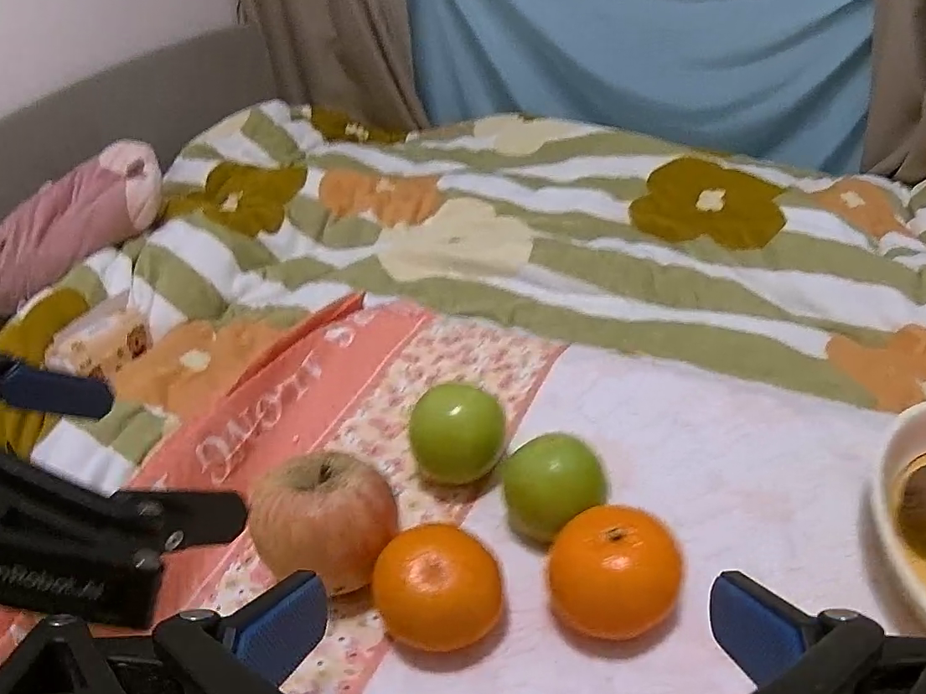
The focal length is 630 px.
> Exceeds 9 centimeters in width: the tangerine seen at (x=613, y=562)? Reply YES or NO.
NO.
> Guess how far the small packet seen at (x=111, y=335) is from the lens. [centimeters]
Estimated at 72.0 centimeters.
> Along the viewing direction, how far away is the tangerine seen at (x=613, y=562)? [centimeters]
Estimated at 25.2 centimeters.
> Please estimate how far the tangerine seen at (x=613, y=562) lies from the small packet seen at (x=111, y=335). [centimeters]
Roughly 77.6 centimeters in a straight line.
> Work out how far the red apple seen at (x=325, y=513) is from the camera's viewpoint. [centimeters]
I'd estimate 26.4 centimeters.
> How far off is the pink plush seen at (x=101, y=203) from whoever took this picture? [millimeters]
Estimated at 818 millimeters.
